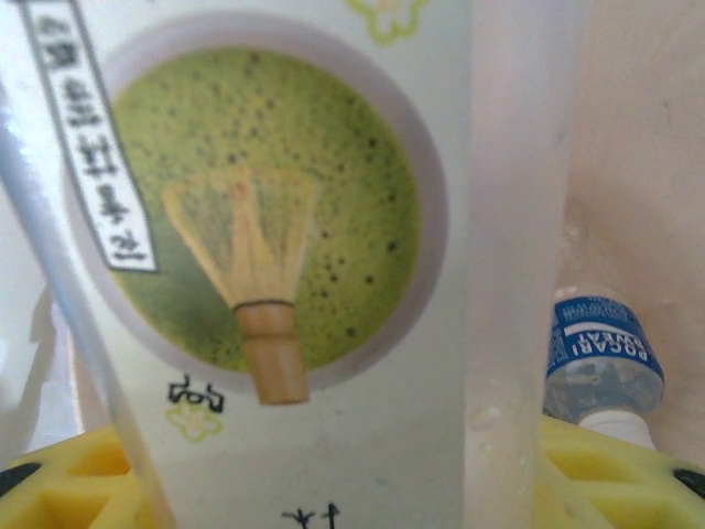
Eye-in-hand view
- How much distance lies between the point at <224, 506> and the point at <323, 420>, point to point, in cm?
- Roughly 1.8 centimetres.
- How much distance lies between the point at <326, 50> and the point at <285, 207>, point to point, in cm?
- Roughly 1.9 centimetres.
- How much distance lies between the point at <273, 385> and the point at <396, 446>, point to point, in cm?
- Roughly 1.9 centimetres.
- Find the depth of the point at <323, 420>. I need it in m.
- Roughly 0.058 metres.
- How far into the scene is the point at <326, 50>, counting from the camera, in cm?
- Roughly 5.0 centimetres.
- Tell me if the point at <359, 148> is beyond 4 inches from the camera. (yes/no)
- No.
